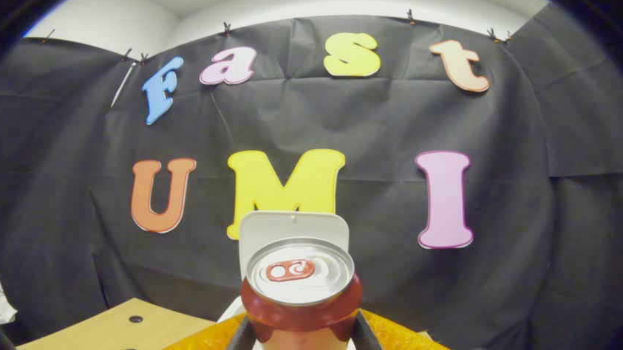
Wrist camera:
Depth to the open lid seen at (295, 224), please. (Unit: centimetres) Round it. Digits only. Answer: 38
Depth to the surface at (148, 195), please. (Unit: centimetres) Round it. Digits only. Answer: 71
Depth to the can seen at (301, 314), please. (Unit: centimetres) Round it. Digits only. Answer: 9
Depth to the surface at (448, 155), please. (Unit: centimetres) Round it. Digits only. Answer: 59
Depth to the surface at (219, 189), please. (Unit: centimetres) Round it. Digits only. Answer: 69
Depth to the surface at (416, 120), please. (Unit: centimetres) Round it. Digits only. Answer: 64
